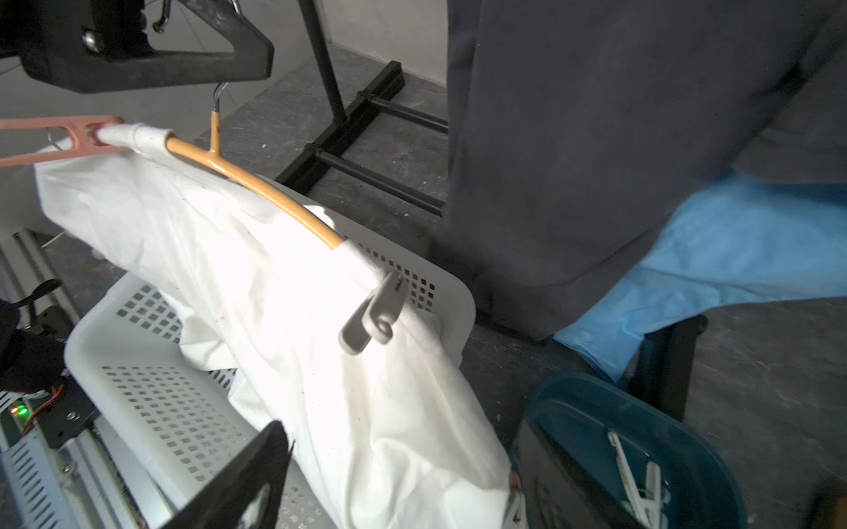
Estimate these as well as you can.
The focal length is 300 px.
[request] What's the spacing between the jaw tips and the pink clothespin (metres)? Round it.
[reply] Roughly 0.28 m.
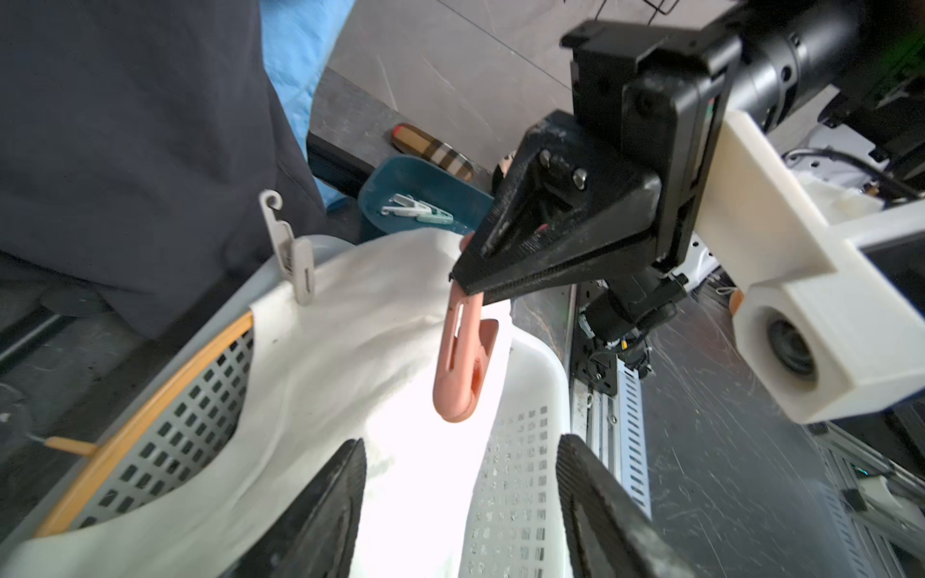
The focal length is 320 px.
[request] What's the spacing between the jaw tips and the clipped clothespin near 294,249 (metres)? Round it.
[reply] Roughly 0.16 m.
